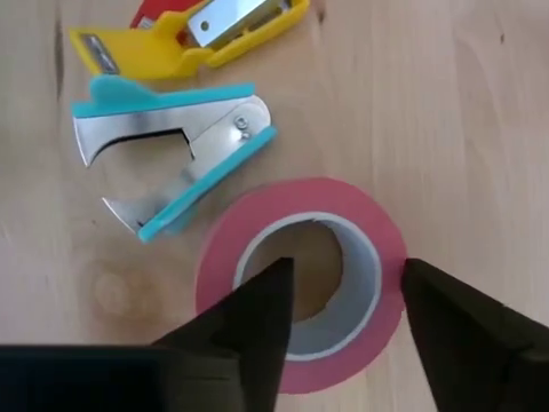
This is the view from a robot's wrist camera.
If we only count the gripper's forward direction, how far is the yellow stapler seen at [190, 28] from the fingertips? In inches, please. Roughly 1.3 inches.
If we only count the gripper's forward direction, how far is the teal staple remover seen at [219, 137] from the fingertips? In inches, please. Roughly 0.9 inches.
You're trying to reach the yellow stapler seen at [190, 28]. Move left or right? Left.
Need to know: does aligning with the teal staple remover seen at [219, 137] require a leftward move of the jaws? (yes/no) Yes.
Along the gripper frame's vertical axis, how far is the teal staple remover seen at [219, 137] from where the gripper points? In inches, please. Up: 1.4 inches.
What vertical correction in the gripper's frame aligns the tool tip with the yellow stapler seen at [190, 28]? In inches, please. Up: 2.7 inches.
